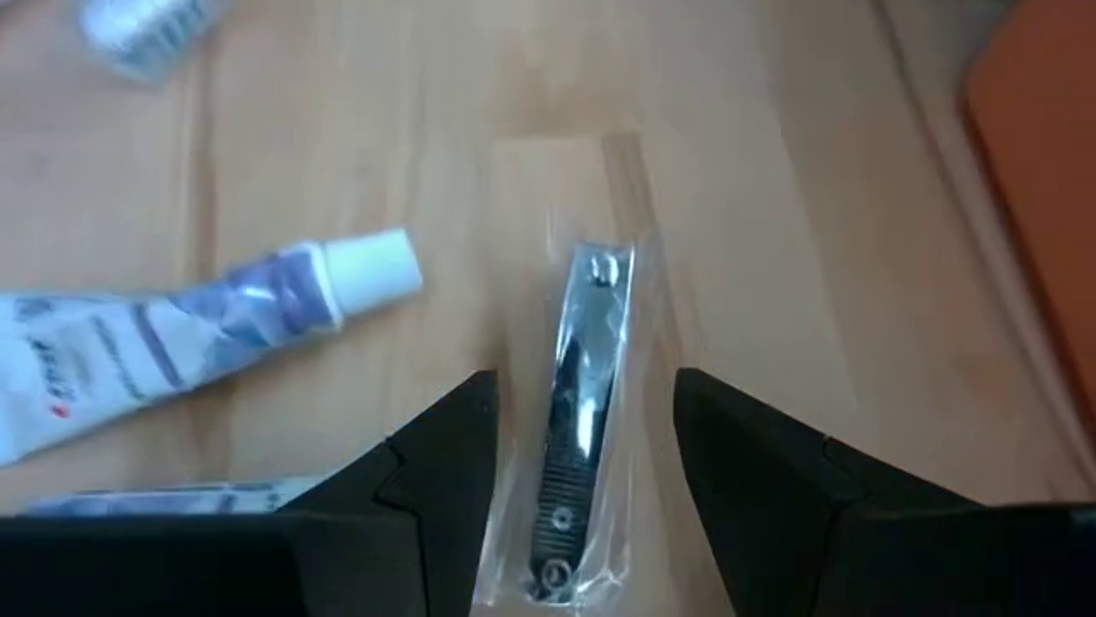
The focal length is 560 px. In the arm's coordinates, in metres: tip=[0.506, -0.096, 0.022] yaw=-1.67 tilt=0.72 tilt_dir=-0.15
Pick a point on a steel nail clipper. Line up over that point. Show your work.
Steel nail clipper: at (574, 420)
Spot straight below the gripper: (590, 418)
Error right in the picture ≈ -0.003 m
Error up in the picture ≈ 0.000 m
Picture right, in the arm's axes = (cos(yaw), sin(yaw)) = (cos(-1.67), sin(-1.67)) = (-0.099, -0.995)
Picture up, in the arm's axes = (-sin(yaw), cos(yaw)) = (0.995, -0.099)
Move = error right * picture right + error up * picture up = -0.003 * (-0.099, -0.995) + 0.000 * (0.995, -0.099) = (0.000, 0.003) m
Goal = tip + move = (0.506, -0.096) + (0.000, 0.003) = (0.506, -0.093) m
Distance to move = sqrt(0.000^2 + 0.003^2) = 0.003 m
Lined up to begin with (within 0.02 m)? 0.003 < 0.02, so yes
